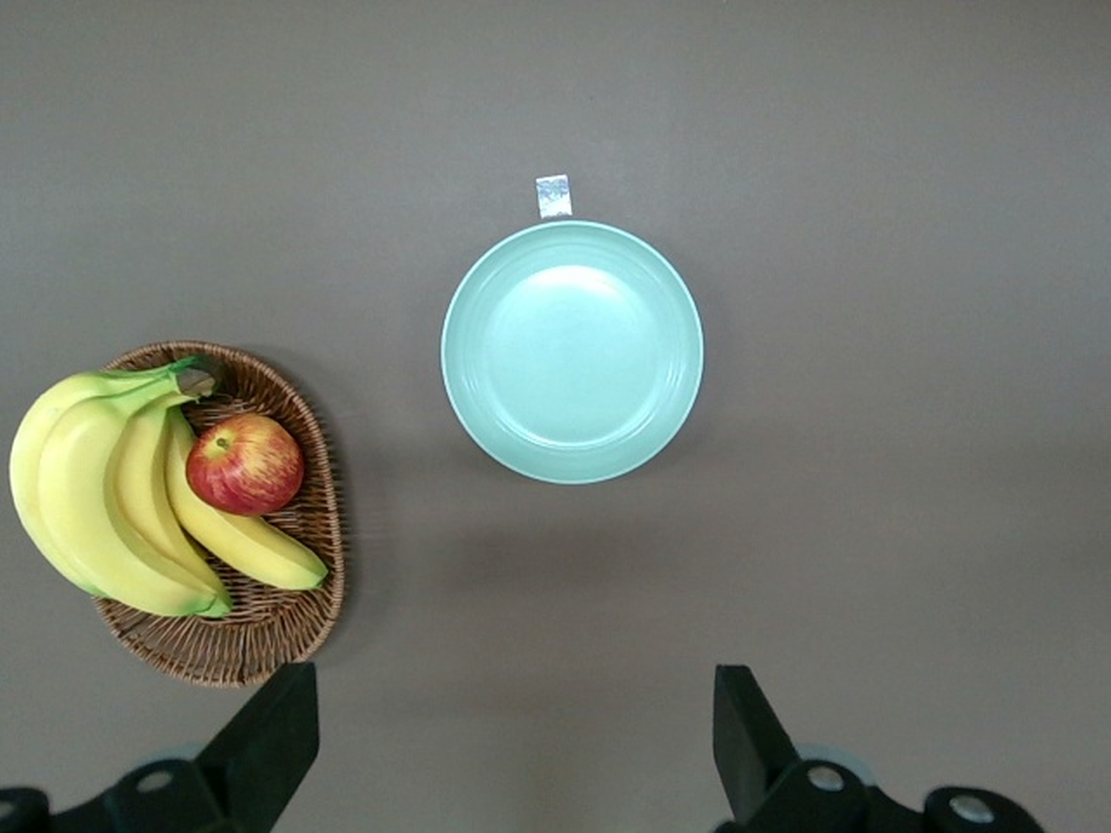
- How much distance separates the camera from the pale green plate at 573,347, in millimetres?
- It's roughly 526 mm from the lens.
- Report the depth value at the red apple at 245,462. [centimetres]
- Looks like 48.0 cm.
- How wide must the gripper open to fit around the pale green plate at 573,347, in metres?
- Maybe 0.200 m.
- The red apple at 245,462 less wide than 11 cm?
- yes
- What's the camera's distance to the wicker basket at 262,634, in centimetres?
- I'd estimate 56.2 cm.
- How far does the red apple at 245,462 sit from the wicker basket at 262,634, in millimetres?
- 172 mm
